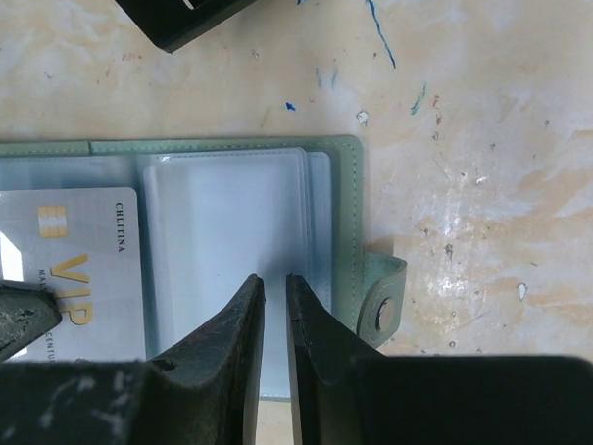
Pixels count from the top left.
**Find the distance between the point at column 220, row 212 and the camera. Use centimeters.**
15.4

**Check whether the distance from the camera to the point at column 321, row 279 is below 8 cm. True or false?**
false

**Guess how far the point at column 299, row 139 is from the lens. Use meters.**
0.153

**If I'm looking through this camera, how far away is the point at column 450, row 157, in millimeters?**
148

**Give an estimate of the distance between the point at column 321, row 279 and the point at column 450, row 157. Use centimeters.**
6.3

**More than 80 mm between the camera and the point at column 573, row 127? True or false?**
true

